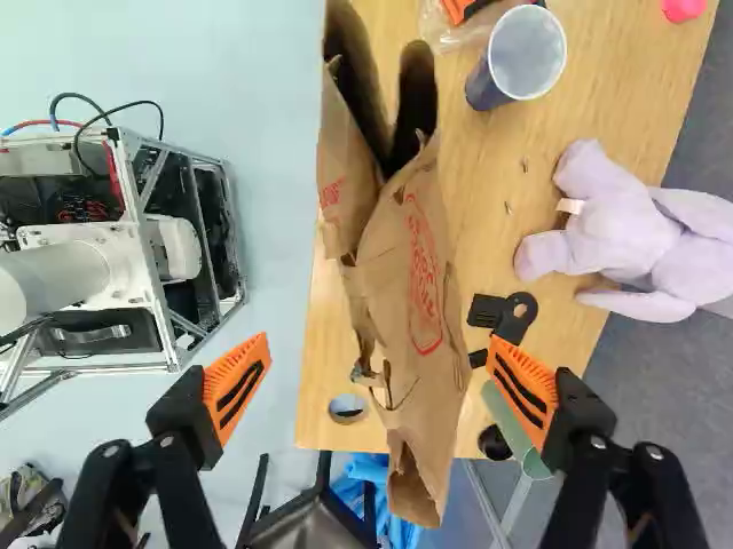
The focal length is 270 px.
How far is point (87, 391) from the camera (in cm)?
126.7
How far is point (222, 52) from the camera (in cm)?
88.6
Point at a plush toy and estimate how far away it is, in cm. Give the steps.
Location: (624, 236)
Edges: (607, 309), (663, 187)
Apparent size = √((663 − 607)² + (309 − 187)²) = 134 px
True size ≈ 20.1 cm
Distance = focal length × true size / apparent size = 270 × 20.1 / 134 = 40.5 cm
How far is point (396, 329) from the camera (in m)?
0.194
